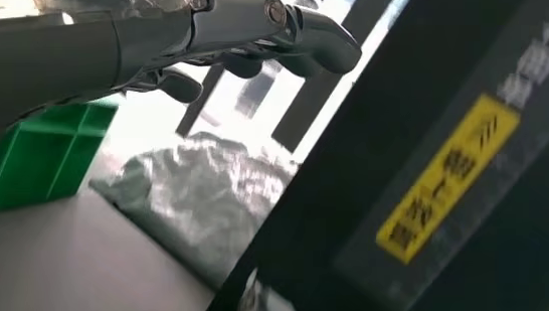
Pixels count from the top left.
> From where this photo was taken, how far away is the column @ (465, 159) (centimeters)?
23.0 centimeters, roughly.
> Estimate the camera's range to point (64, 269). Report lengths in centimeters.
About 25.3 centimeters from the camera.
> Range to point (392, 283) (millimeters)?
242 millimeters, roughly.
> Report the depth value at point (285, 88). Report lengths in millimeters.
Depth: 2916 millimeters.
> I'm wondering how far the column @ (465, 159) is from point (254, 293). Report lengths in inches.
It's about 5.6 inches.
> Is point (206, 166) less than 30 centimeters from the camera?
no
